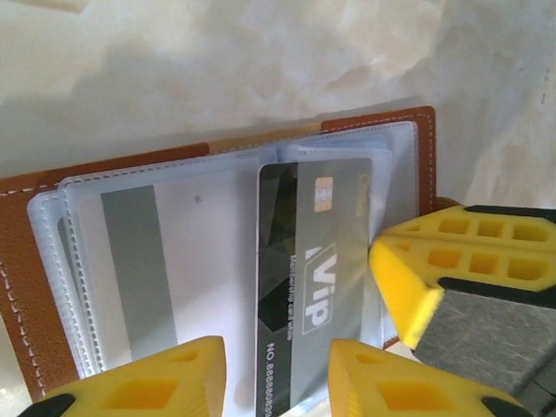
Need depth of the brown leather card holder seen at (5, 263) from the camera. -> The brown leather card holder seen at (5, 263) lies at roughly 3.5in from the camera.
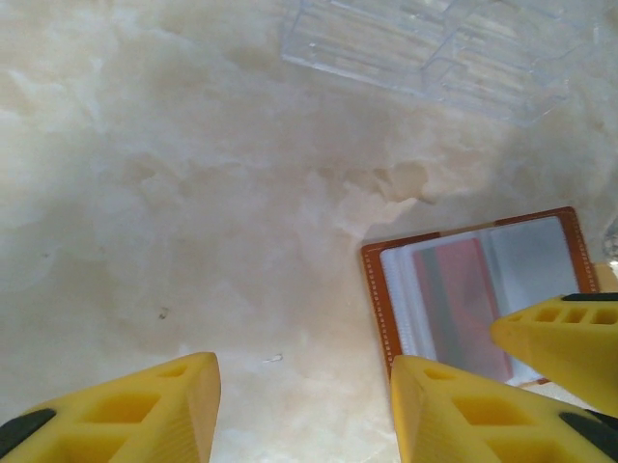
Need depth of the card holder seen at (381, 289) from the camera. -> The card holder seen at (381, 289) lies at roughly 8.2in from the camera.
